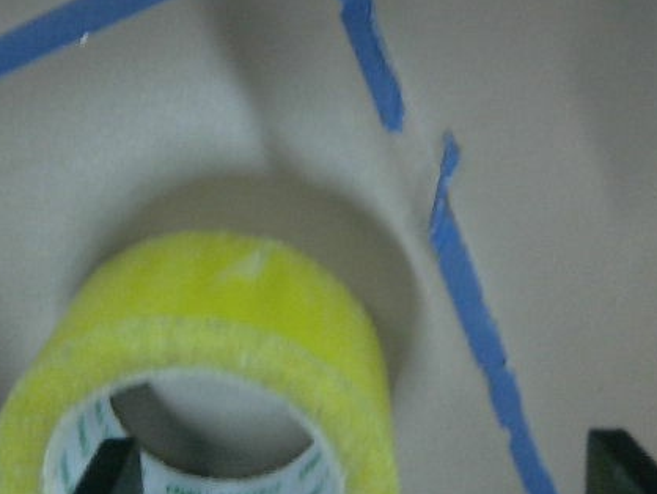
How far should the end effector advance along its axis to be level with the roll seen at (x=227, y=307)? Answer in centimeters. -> 2.9cm.
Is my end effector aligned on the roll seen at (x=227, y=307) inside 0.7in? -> No.
